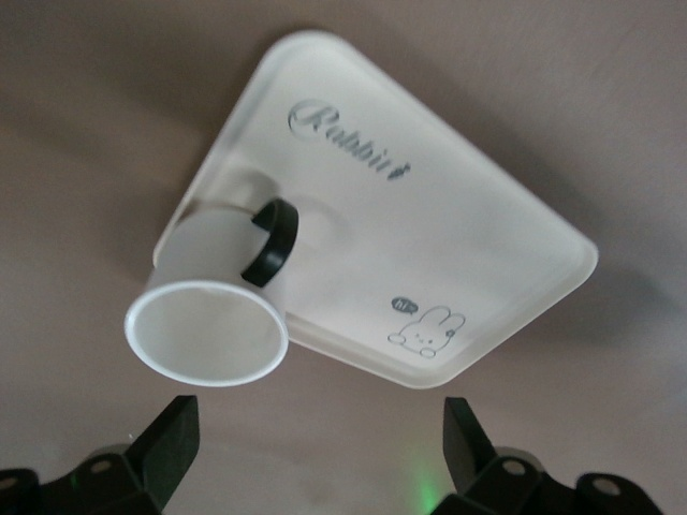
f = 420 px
1. Work out how far left or right the cup @ x=206, y=326 is from the claw. Give it in cm. No need to be exact. Write numbers in words.
left by nine centimetres
2. How far must I push the gripper forward so the fingertips line up with the cup @ x=206, y=326 in cm? No need to be exact. Write numbers in words.
fourteen centimetres
